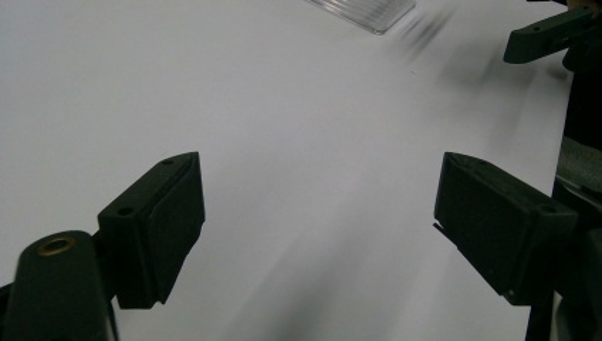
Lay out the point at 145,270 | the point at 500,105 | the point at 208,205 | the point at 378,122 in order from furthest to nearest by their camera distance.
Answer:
the point at 500,105 > the point at 378,122 > the point at 208,205 > the point at 145,270

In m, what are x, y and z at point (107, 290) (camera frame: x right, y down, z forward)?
(-0.038, 0.024, 0.060)

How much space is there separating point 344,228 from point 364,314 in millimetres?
43

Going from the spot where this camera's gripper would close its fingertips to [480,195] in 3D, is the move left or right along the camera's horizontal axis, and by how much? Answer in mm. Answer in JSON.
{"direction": "right", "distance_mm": 38}

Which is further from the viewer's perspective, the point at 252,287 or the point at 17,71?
the point at 17,71

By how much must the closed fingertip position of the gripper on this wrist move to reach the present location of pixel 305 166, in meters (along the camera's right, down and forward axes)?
(-0.007, -0.004, 0.071)

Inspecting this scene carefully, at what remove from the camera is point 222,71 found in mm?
222

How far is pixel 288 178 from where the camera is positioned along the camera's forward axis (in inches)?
6.94

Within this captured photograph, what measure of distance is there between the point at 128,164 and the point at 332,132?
122 mm

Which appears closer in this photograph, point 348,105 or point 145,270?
point 145,270

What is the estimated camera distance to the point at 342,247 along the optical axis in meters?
0.156

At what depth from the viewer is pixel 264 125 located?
19.7 cm

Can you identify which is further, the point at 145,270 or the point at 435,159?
the point at 435,159

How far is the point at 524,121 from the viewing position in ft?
0.793

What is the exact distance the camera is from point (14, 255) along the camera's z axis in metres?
0.132

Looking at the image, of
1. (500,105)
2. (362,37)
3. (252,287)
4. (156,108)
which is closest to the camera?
(252,287)

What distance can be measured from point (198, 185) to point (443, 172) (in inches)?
3.02

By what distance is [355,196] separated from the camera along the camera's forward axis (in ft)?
0.577

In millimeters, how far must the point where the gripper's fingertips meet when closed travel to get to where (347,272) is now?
62

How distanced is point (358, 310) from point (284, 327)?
3.4 cm

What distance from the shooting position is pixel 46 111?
17.9cm

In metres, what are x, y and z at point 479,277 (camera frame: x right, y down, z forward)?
(0.092, 0.055, 0.158)

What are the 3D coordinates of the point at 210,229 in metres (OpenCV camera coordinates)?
(-0.044, 0.029, 0.151)

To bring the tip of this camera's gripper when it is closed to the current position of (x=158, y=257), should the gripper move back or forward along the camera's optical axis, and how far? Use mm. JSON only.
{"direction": "back", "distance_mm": 39}

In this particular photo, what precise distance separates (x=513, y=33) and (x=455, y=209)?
0.489 ft

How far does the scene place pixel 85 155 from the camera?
6.52 inches

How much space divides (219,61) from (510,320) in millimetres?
237
